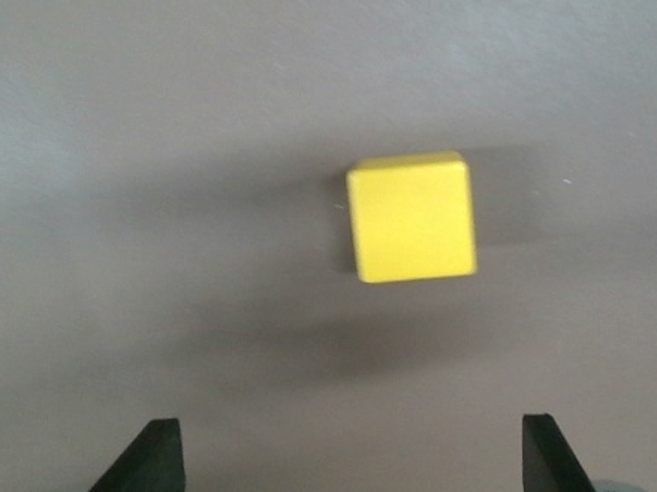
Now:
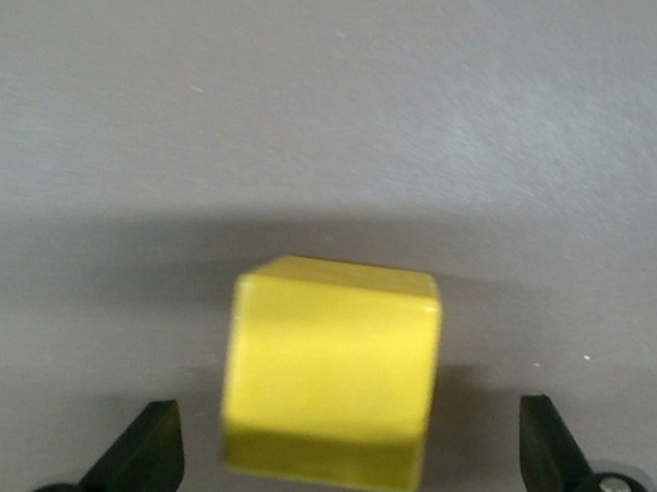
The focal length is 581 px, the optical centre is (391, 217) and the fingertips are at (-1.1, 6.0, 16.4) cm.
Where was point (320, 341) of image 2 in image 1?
[404, 209]
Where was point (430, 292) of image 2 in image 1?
[459, 158]
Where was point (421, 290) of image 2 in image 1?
[453, 158]
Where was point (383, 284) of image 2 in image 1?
[429, 160]
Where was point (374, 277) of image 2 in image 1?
[421, 157]
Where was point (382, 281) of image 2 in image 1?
[427, 159]
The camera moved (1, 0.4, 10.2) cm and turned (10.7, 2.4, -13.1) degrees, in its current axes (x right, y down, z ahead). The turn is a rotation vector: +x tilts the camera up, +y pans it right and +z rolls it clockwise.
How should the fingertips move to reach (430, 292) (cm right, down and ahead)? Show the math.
Same point in image 1: (459, 158)
Lens distortion: small, but the parallax is too slight for a reliable depth
Depth ≈ 15.0 cm
Right of the camera = (x - centre x) * depth / focal length = (430 - 391) * 15.0 / 581 = 1.0 cm
Down from the camera = (y - centre y) * depth / focal length = (292 - 217) * 15.0 / 581 = 1.9 cm
Offset = (right, down, depth) - fingertips = (1.0, 1.9, 15.0) - (-1.1, 6.0, 16.4) = (2.1, -4.1, -1.4) cm
Would closing now pinch that exact spot? no
